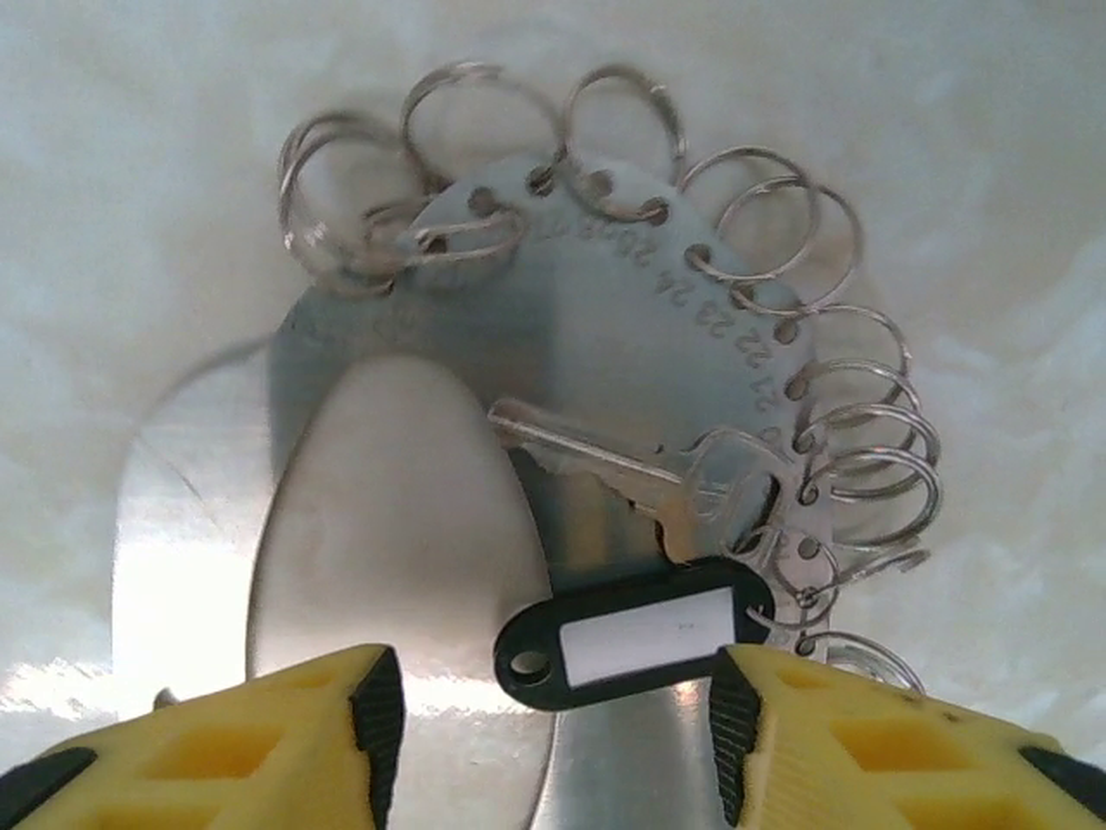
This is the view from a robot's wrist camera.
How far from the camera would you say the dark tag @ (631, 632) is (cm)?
11.6 cm
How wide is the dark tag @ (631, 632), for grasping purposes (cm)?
2.0 cm
